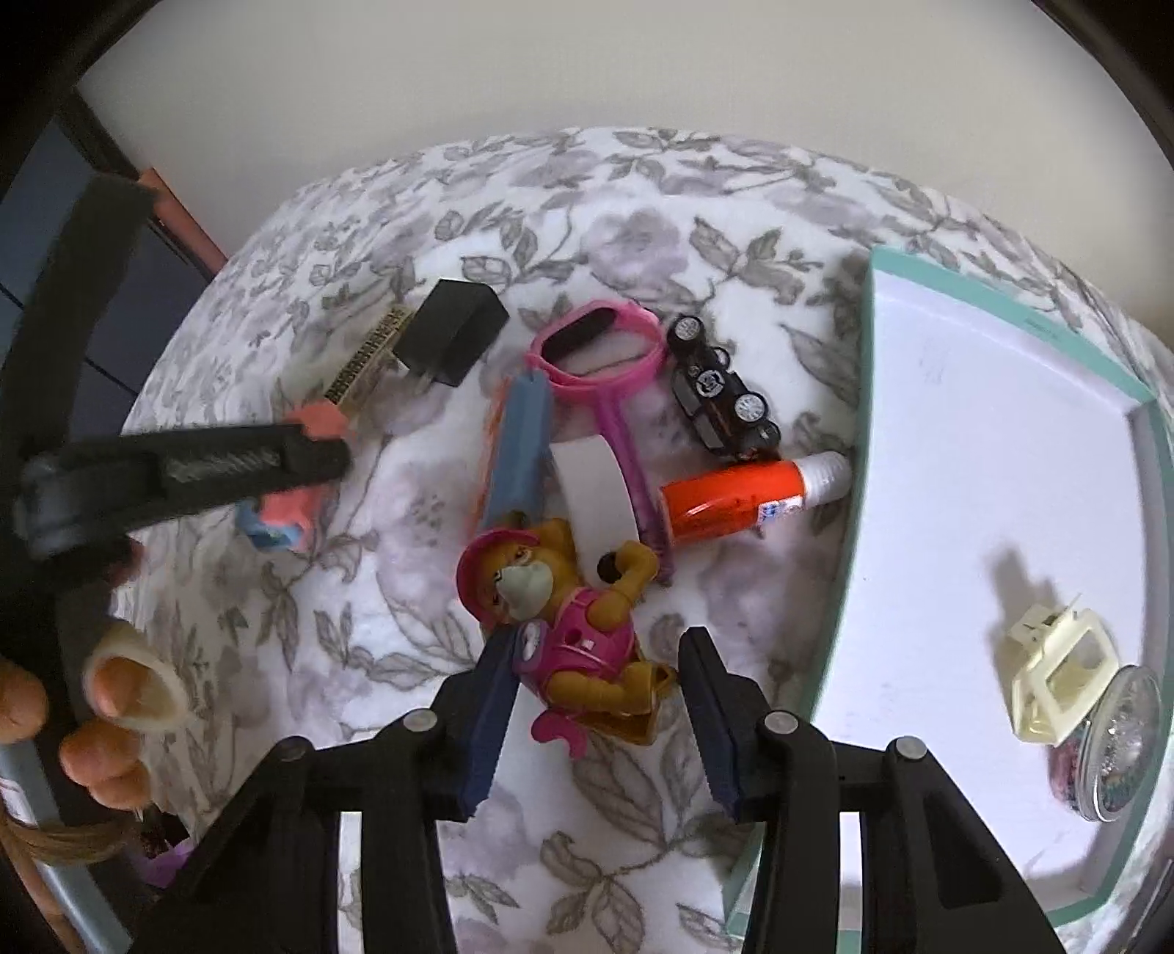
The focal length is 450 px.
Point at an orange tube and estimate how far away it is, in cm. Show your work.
Pixel: (726, 500)
Endpoints: (750, 463), (764, 526)
Apparent span = √((764 - 750)² + (526 - 463)²) = 65 px
Real span ≈ 2.2 cm
Depth = focal length × real span / apparent span = 450 × 2.2 / 65 = 15.2 cm
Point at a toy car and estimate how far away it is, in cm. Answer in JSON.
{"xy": [723, 391], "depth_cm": 15.1}
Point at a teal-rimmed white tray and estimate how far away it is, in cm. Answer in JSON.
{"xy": [979, 489], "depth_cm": 14.0}
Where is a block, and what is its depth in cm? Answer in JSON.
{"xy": [282, 516], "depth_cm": 13.9}
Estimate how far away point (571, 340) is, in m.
0.201
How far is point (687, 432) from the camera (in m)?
0.181
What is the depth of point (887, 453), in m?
0.156
